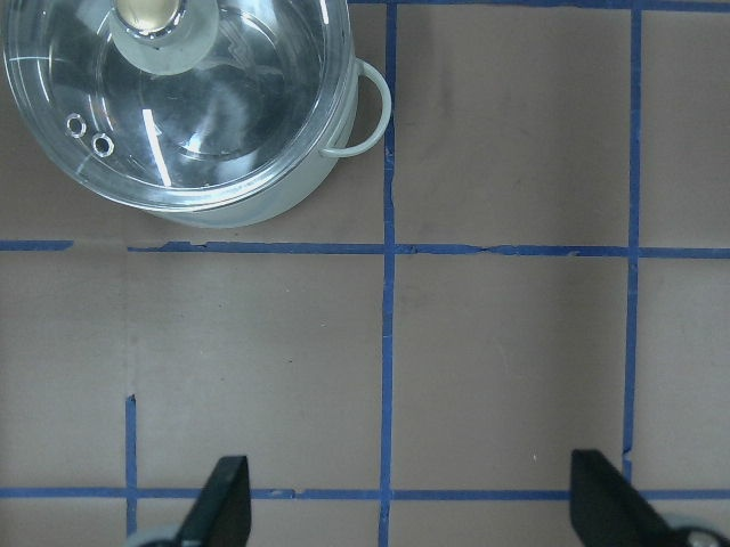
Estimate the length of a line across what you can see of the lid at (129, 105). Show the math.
Physical size ≈ 22.1 cm
Edge pixels: (18, 105), (337, 105)
Size in pixels = 337 − 18 = 319 px
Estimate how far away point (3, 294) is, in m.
0.506
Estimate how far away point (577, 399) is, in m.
0.517
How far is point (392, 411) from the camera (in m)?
0.514
